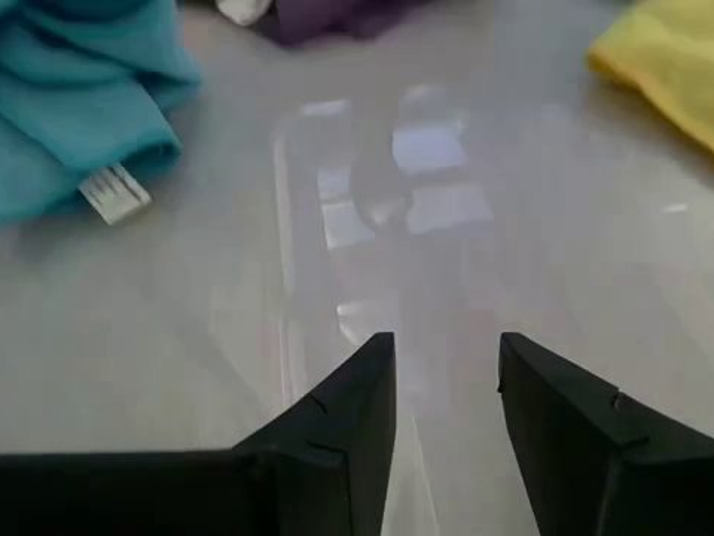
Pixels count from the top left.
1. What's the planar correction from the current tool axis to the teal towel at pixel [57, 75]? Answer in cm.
16.7 cm left, 6.2 cm up
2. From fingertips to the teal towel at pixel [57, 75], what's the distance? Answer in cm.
22.2 cm
